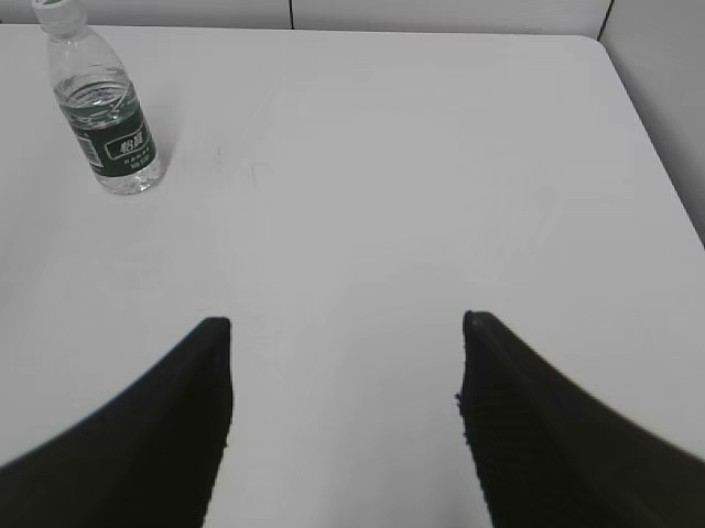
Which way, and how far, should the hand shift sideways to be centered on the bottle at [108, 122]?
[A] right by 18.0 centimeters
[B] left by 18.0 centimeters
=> B
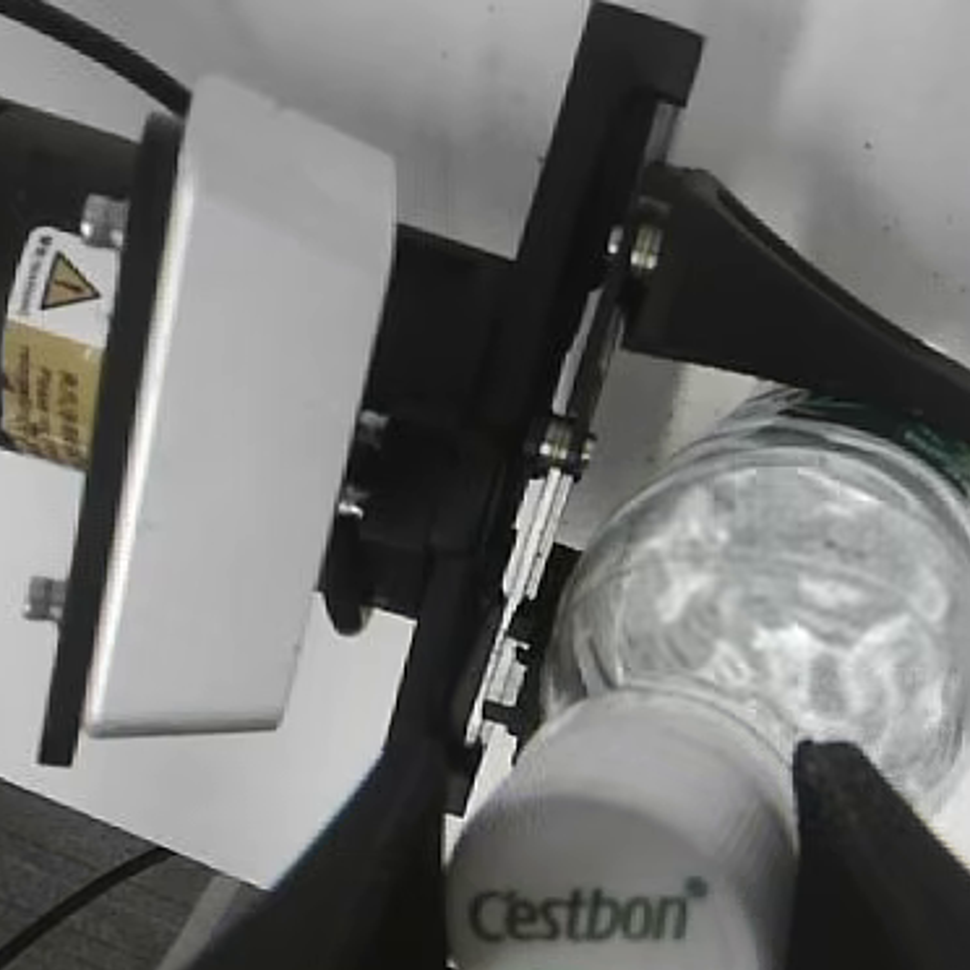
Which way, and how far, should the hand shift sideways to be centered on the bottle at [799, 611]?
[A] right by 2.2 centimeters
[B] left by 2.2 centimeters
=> A
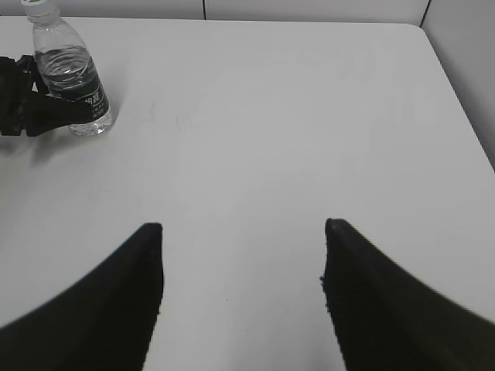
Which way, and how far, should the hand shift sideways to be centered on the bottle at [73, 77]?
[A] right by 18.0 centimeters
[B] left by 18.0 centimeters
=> B
